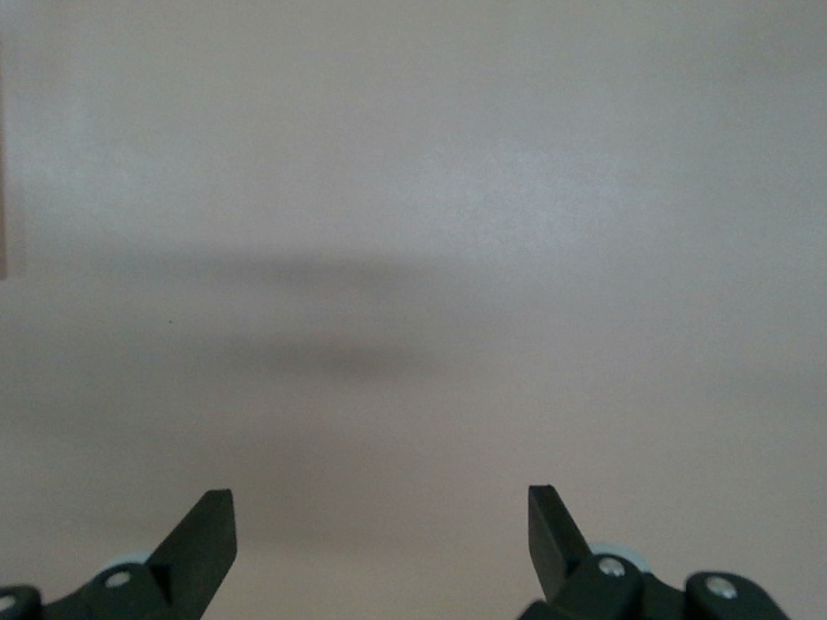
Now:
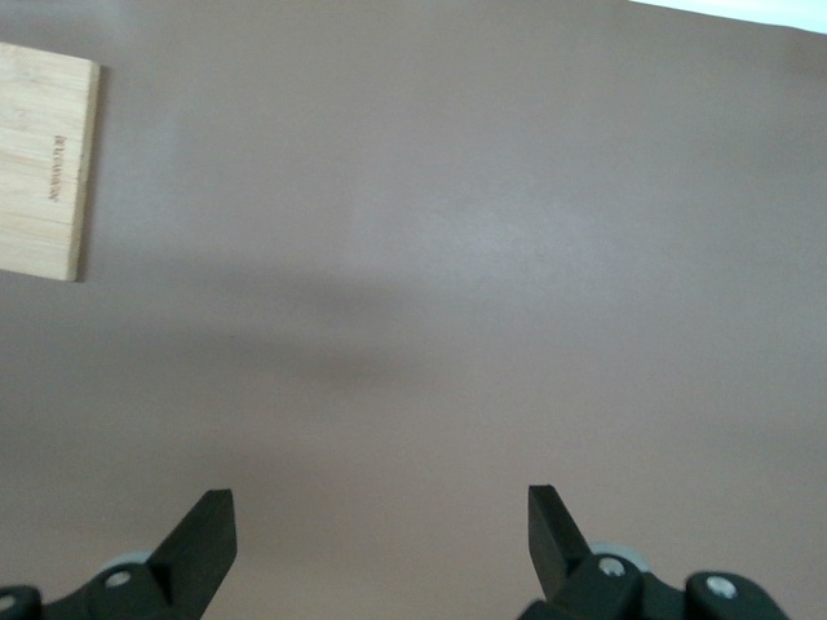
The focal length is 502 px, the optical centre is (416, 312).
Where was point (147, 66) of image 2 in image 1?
[35, 33]
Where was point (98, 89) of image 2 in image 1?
out of view
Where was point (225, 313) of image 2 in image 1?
[160, 297]
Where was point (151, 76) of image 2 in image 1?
[42, 44]
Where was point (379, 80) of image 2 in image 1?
[291, 22]
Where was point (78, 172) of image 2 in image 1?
out of view
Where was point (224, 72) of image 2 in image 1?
[121, 32]
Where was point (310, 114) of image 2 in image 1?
[221, 69]
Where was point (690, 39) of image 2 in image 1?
out of view
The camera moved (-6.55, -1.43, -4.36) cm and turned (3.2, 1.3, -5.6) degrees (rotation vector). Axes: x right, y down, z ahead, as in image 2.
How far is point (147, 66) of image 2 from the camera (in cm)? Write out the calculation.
Same point in image 1: (35, 33)
Lens distortion: small
Without the rotation = (35, 33) rotated by (-3.2, -1.3, 5.6) degrees = (56, 29)
Shift in x = 56 - 147 = -91 px
Pixels from centre = 56 - 416 = -360 px
Depth = (focal length * move right - pixels from centre * move ahead) / shift = (502 * (-6.55) - (-360) * (-4.36)) / (-91) = (-3288.1 - 1569.6) / (-91) = -4857.7 / (-91) = 53.4 cm
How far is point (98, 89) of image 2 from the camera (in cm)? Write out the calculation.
Same point in image 1: out of view, so can't triangulate
Estimated depth: about 54.0 cm
